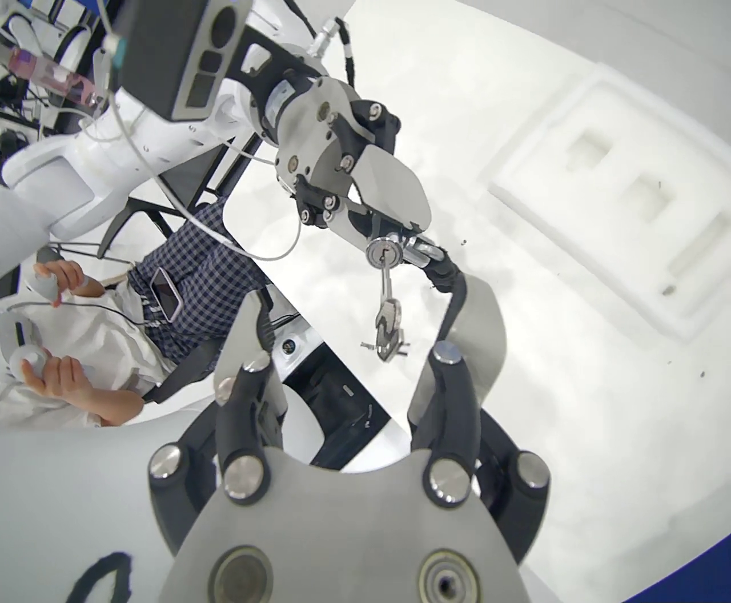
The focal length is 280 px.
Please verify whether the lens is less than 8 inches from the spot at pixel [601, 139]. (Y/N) N
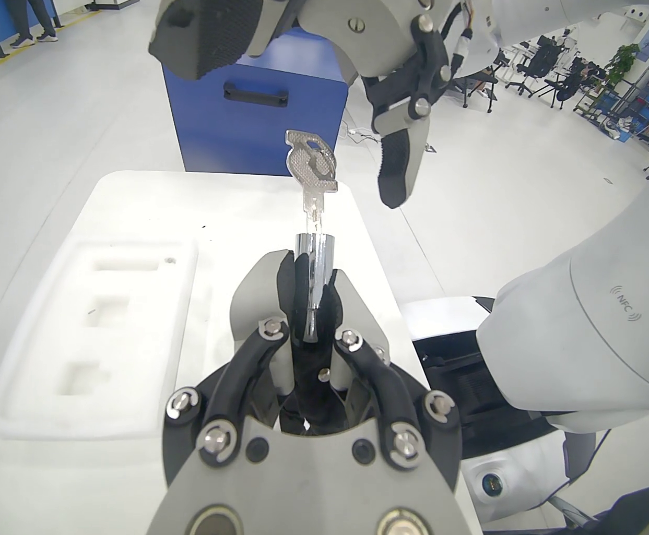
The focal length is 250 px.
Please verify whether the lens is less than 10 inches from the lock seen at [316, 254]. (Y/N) Y
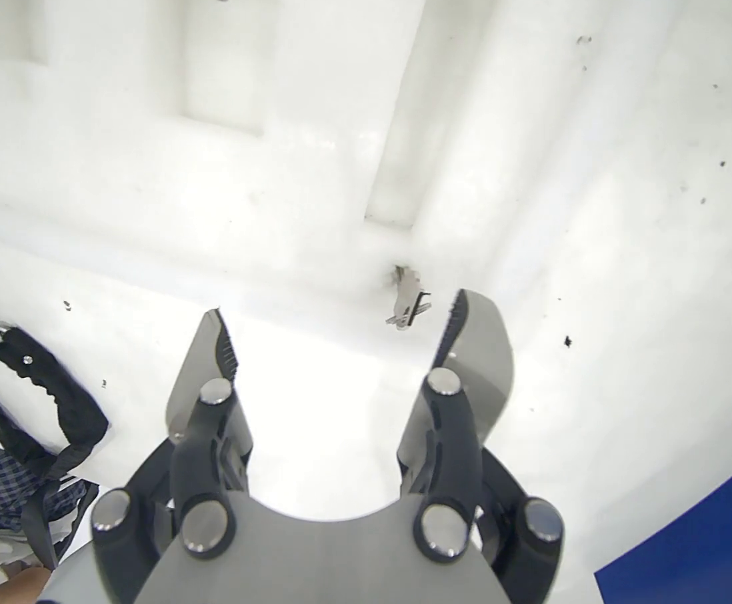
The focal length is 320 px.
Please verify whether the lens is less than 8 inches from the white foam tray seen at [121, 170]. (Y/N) Y
